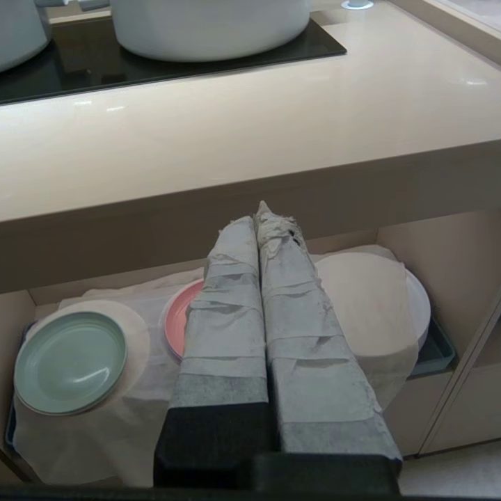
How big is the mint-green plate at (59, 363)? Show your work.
Physical span ≈ 18.5 cm
Edges: (16, 363), (124, 363)
Span in pixels = 124 - 16 = 108 px
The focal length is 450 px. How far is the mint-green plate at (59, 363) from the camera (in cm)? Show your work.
Distance = focal length · physical span / span in pixels = 450 · 18.5 / 108 = 77.1 cm
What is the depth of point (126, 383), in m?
0.727
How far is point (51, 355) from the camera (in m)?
0.767
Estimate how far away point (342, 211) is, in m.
0.467
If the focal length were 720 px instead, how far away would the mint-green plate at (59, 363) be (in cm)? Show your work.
Distance = focal length · physical span / span in pixels = 720 · 18.5 / 108 = 123.3 cm
